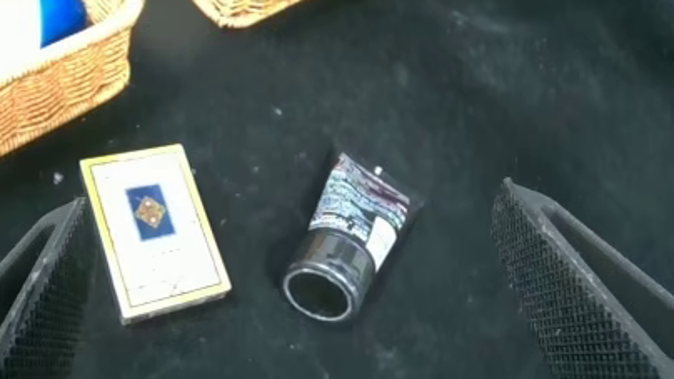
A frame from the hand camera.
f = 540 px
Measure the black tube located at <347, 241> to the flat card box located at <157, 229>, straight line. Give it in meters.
Close to 0.108m.
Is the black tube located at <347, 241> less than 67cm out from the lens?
yes
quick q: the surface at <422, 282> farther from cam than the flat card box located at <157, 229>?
yes
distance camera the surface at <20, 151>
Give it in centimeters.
Somewhere near 29.5cm.
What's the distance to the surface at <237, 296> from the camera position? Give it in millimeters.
About 308mm.
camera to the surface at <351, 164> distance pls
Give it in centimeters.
Approximately 37.8cm.
